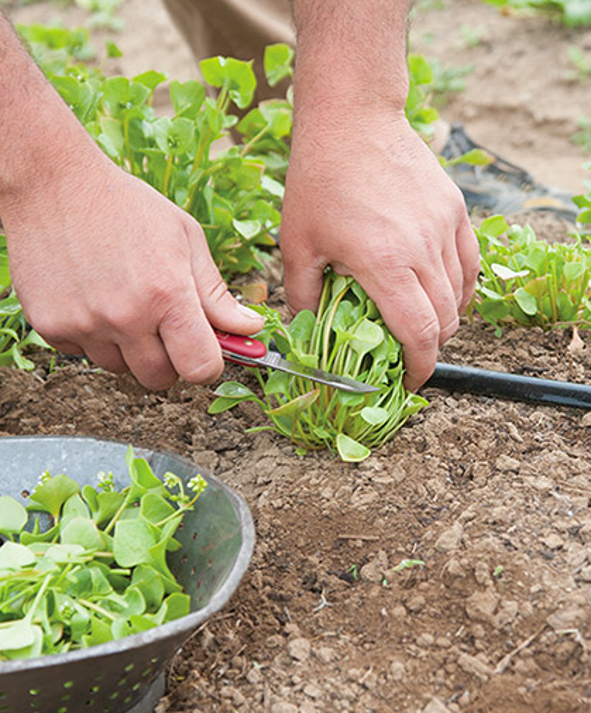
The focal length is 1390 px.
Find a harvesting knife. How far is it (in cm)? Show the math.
Position in the image: (277, 362)
Edge pixels: (217, 340), (378, 390)
Size in the image = √((378 - 217)² + (390 - 340)²) = 169 px
Physical size ≈ 11.0 cm
Distance from the camera = focal length × physical size / size in the image = 1390 × 11.0 / 169 = 90.5 cm
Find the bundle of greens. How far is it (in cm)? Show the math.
Position in the image: (336, 353)
Edge pixels: (299, 452), (364, 294)
Size in the image = √((364 - 299)² + (452 - 294)²) = 171 px
Physical size ≈ 11.5 cm
Distance from the camera = focal length × physical size / size in the image = 1390 × 11.5 / 171 = 93.5 cm
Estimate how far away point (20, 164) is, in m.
0.858
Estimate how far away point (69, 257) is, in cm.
86.0
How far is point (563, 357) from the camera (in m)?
1.046
